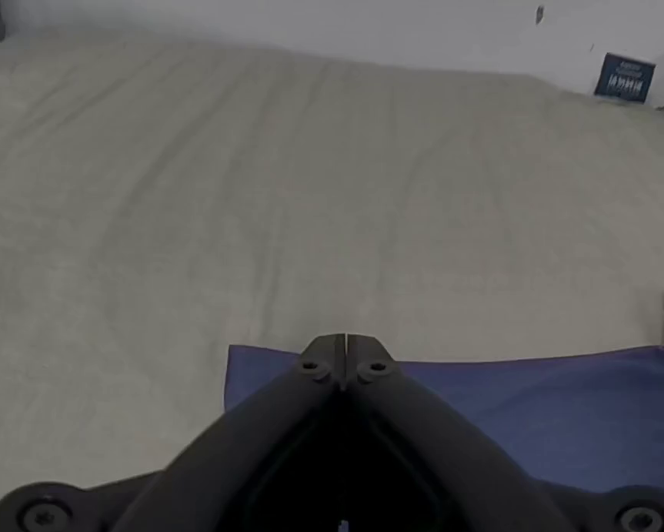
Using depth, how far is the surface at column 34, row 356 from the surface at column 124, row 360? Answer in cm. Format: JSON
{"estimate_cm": 8.6}
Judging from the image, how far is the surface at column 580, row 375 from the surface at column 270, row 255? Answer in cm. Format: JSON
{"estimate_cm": 32.8}
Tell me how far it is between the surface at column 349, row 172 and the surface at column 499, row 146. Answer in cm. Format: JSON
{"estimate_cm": 28.3}
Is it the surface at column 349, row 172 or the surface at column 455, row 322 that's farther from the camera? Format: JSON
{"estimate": "surface at column 349, row 172"}
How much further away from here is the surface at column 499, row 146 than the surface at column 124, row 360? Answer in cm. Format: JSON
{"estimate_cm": 32.5}
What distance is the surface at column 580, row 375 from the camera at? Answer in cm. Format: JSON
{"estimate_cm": 36.9}
